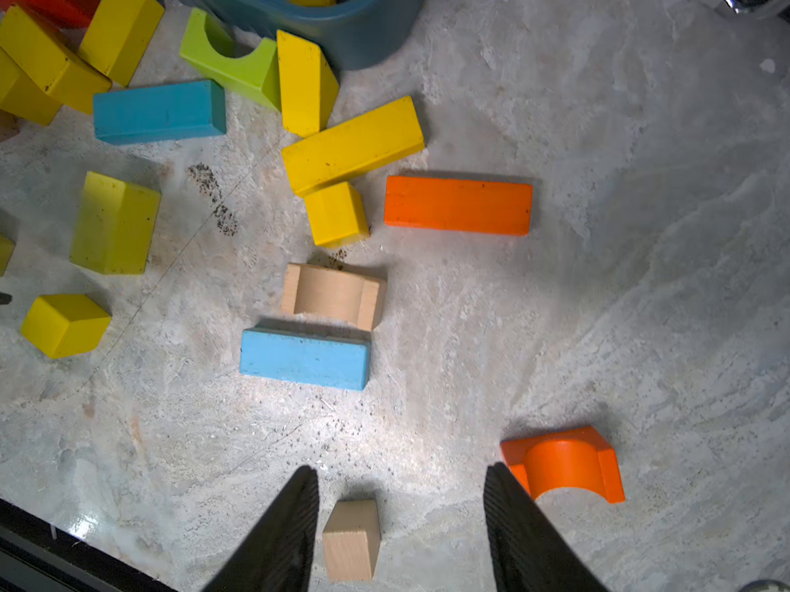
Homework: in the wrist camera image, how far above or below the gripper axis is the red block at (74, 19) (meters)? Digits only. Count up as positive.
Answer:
0.146
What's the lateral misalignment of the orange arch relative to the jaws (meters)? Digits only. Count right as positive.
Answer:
0.107
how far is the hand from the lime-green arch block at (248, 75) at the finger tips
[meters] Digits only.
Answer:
0.225
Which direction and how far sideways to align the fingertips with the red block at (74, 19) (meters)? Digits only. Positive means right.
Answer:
-0.231
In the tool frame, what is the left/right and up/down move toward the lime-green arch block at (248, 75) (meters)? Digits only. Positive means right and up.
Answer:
-0.089, 0.109
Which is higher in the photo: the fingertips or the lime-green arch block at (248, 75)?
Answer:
the lime-green arch block at (248, 75)
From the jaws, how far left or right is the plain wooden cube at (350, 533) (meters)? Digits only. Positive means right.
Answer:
-0.025
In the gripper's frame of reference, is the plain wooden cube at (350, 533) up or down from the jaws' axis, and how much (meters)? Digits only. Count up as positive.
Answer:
-0.128
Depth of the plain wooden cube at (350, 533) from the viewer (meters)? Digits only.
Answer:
0.206
